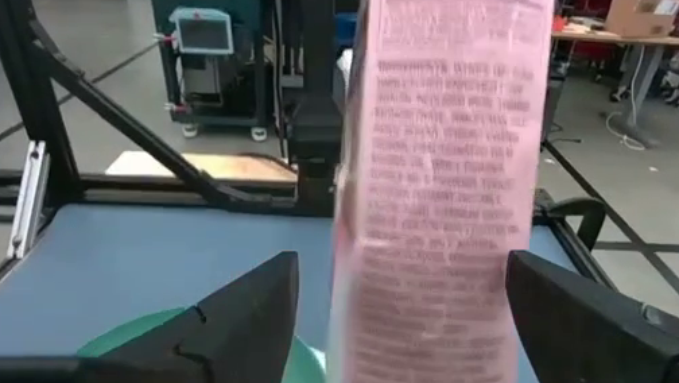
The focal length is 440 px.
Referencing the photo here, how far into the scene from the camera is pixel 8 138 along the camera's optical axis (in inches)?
103.48

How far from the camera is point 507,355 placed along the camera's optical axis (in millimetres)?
118

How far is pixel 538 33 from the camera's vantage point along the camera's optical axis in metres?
0.113

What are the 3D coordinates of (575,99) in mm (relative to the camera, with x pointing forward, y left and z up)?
(3859, -2167, 845)

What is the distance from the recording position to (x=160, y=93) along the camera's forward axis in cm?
327.8

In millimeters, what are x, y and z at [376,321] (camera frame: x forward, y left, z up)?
(120, -10, -36)

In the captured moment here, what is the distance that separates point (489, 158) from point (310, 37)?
0.473m

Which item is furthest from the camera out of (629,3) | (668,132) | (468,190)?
(668,132)

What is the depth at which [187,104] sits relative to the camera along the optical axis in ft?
9.546

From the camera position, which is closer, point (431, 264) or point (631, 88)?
point (431, 264)

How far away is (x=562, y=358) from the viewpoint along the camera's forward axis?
0.260 ft

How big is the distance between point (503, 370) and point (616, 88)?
450.3cm

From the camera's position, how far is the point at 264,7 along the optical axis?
271.5 cm

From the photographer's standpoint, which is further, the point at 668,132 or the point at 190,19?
the point at 668,132

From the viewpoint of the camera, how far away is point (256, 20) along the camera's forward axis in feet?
8.756

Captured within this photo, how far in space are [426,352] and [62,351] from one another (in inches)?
17.51

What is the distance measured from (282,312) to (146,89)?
143.79 inches
